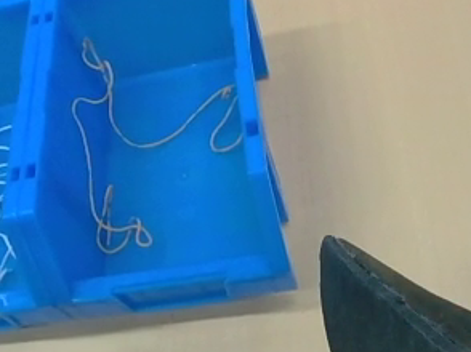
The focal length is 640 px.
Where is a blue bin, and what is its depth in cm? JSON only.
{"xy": [167, 18], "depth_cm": 49.8}
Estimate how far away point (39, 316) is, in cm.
42.0
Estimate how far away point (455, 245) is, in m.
0.405
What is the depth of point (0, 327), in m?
0.436
